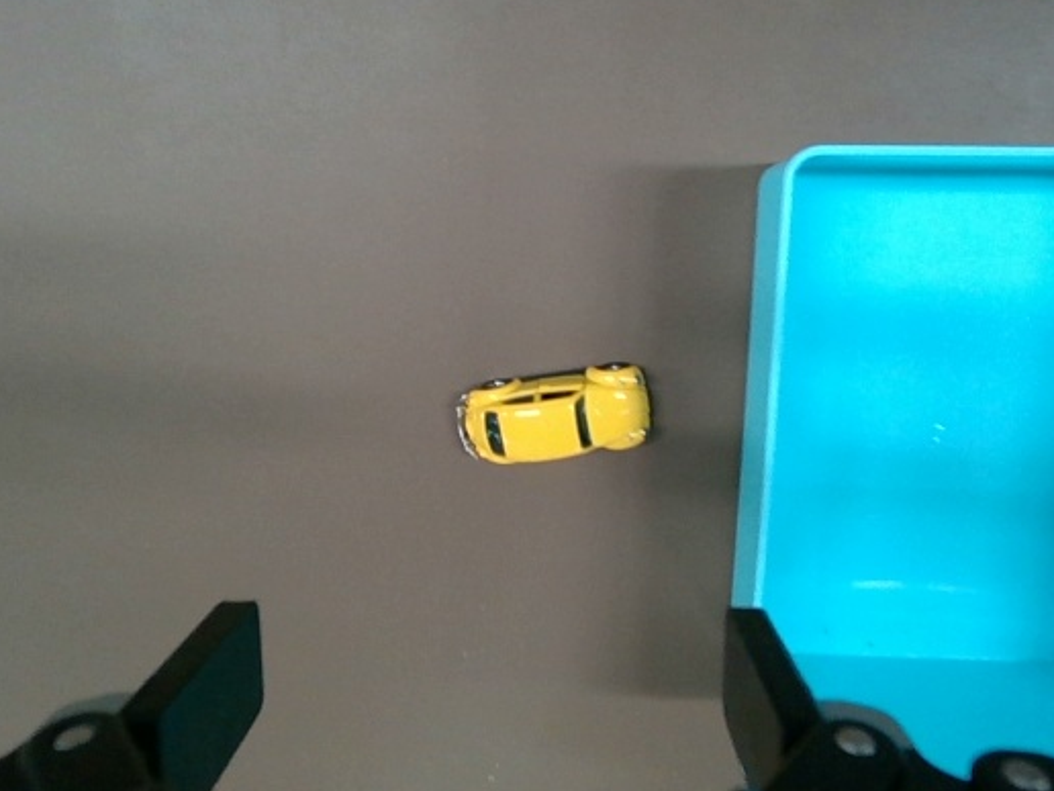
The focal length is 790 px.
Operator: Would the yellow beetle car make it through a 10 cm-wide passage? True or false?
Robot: True.
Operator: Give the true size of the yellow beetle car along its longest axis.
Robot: 11.1 cm.
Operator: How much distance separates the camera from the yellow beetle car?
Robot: Depth: 43.2 cm.
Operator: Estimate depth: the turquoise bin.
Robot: Approximately 46.5 cm.
